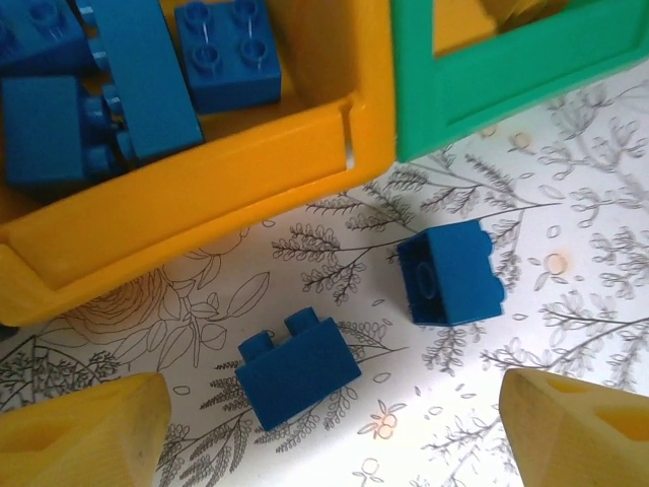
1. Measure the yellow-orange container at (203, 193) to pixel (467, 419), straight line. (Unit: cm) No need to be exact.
12 centimeters
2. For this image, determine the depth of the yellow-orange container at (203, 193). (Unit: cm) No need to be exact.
11 centimeters
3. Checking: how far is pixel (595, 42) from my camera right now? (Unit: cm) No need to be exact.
14 centimeters
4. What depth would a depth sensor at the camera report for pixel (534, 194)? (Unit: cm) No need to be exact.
17 centimeters
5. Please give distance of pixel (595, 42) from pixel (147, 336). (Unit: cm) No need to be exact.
19 centimeters
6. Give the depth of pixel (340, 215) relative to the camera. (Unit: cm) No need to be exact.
15 centimeters
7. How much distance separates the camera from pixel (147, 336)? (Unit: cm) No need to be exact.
14 centimeters
